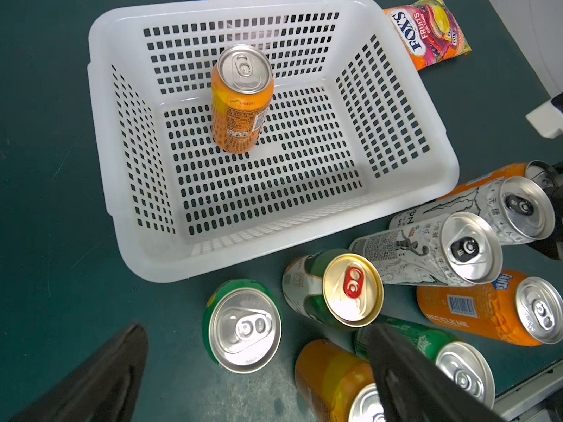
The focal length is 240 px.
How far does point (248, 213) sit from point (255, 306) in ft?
0.49

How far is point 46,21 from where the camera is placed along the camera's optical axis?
30.4 cm

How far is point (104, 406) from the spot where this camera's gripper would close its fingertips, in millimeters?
56

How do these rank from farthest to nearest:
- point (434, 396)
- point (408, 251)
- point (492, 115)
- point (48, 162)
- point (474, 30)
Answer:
point (474, 30) → point (492, 115) → point (48, 162) → point (408, 251) → point (434, 396)

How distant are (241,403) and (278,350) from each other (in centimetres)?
6.4

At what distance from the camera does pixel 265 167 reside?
331 mm

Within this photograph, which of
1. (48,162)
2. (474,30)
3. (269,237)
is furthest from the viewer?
(474,30)

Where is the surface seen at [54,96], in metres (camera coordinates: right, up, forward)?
(-0.304, 0.143, 0.283)

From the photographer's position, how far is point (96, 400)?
0.07m

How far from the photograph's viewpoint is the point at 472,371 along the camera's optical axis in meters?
0.21

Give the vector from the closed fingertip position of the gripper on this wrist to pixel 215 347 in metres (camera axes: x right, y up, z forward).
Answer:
(-0.038, -0.045, 0.073)

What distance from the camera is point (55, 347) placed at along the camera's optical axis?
0.23 metres

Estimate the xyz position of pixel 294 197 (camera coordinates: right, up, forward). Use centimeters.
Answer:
(1.7, 1.8, 33.1)

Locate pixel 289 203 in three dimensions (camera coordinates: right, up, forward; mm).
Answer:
(10, 10, 330)

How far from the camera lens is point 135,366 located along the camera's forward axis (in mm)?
86

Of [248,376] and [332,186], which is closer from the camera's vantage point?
[248,376]

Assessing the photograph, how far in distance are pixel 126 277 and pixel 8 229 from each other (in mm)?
141

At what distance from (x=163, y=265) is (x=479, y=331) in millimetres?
323

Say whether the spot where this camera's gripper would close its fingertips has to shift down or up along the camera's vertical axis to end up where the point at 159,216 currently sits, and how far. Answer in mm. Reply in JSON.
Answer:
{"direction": "up", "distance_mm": 42}

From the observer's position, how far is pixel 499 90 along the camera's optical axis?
492 millimetres

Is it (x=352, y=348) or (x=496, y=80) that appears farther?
(x=496, y=80)

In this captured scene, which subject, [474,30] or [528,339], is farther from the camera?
[474,30]

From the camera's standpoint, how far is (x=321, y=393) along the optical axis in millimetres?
211

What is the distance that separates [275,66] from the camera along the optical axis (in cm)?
33.7

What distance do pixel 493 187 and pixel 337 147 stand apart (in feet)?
0.60

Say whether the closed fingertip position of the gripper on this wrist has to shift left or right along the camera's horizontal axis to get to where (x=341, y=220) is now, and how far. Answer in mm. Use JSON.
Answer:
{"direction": "right", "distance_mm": 64}

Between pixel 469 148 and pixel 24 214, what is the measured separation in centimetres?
65.3
